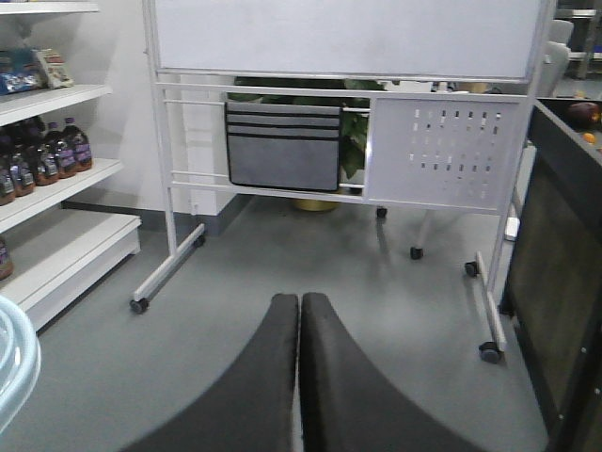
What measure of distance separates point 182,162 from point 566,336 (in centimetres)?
159.0

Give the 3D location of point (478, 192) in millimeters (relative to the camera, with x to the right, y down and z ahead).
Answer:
(582, -62, 1515)

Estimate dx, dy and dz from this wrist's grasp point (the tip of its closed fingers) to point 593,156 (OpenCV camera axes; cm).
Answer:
(59.4, -14.1, 82.5)

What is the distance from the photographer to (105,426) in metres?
1.224

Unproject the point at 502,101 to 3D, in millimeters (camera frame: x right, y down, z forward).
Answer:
(600, -325, 1376)

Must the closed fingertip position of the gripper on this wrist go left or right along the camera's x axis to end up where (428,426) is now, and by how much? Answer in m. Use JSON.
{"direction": "right", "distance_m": 0.018}

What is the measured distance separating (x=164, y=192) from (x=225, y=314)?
1.704 ft

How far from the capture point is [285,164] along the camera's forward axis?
5.277ft

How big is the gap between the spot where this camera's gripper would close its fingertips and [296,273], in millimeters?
1822

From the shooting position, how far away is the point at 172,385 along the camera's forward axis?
4.457ft

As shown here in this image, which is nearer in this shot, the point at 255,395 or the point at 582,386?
the point at 255,395

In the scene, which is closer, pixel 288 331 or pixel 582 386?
pixel 288 331

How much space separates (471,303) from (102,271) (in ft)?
4.684

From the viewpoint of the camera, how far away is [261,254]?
2.079m

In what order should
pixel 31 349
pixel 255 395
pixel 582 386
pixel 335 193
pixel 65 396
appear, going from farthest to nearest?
pixel 335 193, pixel 65 396, pixel 582 386, pixel 31 349, pixel 255 395

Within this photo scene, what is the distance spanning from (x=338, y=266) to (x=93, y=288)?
0.979m

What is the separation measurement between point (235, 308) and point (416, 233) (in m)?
1.024

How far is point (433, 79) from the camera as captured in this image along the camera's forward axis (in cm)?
139.4

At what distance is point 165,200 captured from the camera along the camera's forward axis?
70.44 inches

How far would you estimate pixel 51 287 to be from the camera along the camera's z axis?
156.9 cm

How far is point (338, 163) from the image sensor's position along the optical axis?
156.3 centimetres

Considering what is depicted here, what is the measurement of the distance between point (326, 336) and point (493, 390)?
144.3 cm

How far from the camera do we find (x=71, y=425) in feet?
4.021

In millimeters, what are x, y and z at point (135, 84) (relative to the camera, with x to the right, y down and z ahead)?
(-696, -546, 2004)

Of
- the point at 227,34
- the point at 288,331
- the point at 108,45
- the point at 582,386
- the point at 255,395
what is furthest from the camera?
the point at 108,45

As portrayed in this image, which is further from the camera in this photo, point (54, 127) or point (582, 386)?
point (54, 127)

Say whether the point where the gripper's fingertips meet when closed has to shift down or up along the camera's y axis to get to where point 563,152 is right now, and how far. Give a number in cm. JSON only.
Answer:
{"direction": "up", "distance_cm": 17.1}
